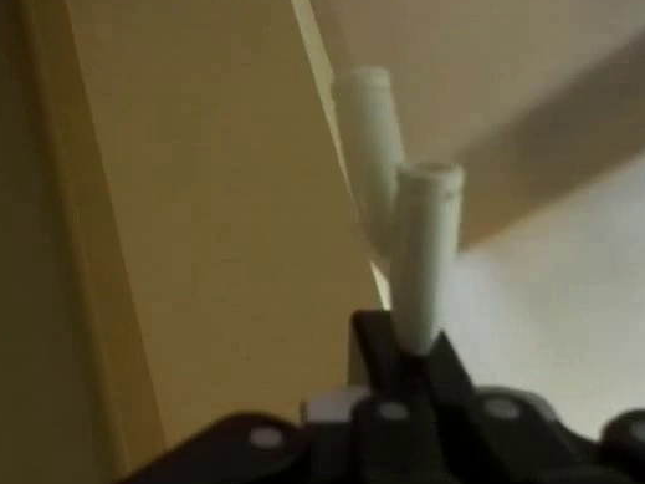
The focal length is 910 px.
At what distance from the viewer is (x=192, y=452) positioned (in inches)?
4.55

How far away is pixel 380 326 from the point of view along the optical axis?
159mm

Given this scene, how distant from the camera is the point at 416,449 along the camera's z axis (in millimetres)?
120

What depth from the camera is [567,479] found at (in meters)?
0.106

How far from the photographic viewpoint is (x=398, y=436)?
0.404ft

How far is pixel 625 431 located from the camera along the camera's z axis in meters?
0.125
